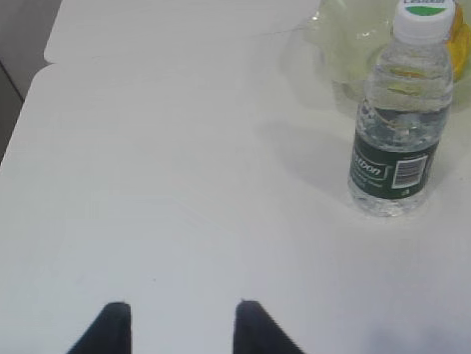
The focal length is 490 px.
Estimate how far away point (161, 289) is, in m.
0.415
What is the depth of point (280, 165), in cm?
47.0
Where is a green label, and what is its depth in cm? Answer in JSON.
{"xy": [387, 174], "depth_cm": 37.0}
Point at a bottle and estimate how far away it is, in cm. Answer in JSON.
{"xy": [403, 111], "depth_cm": 33.0}
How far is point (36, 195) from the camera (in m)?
0.514
